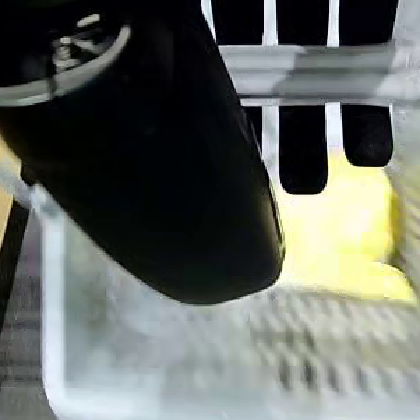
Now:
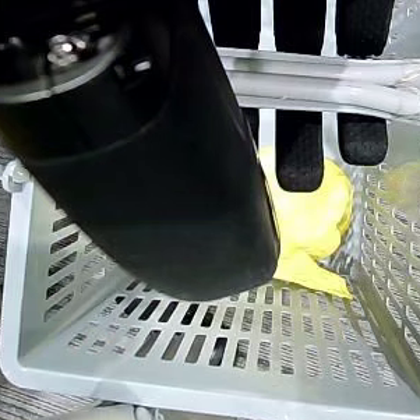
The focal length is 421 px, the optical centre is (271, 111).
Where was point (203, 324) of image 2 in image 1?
hidden
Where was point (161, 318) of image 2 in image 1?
hidden
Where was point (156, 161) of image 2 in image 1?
on the gripper
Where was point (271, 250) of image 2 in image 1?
on the gripper
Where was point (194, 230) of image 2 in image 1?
on the gripper
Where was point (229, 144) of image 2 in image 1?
on the gripper
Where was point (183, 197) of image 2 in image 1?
on the gripper
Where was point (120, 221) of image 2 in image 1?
on the gripper
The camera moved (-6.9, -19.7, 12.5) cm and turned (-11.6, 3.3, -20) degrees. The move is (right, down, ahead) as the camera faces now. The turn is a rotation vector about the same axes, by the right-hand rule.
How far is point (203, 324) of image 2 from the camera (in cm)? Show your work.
Same point in image 1: hidden, so can't triangulate
Depth ≈ 30.9 cm
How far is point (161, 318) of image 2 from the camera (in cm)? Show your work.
Same point in image 1: hidden, so can't triangulate
Depth ≈ 30.8 cm
